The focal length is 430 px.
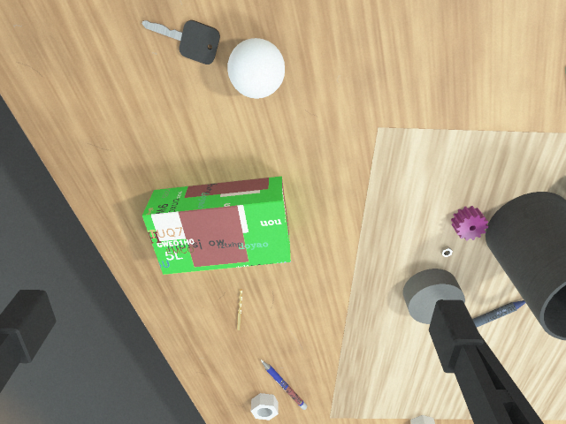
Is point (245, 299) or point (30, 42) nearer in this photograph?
point (30, 42)

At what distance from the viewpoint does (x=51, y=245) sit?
622 mm

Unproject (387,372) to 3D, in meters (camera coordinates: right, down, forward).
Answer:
(0.135, 0.206, 0.555)

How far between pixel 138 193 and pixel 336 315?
0.258m

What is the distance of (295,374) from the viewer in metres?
0.555

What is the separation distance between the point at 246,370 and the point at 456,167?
13.95 inches

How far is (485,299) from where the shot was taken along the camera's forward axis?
1.596ft

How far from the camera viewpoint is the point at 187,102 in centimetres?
35.8

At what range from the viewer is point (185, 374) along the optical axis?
0.553m

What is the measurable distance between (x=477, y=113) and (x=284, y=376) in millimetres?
389

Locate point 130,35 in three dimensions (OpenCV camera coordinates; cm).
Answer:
(-11.6, -13.5, 32.9)

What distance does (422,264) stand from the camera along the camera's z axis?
457mm

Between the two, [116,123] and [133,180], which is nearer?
[116,123]

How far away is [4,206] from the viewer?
21.68 inches

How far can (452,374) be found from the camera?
1.836 feet

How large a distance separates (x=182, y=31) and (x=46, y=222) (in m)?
0.424

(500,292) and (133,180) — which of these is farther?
(500,292)
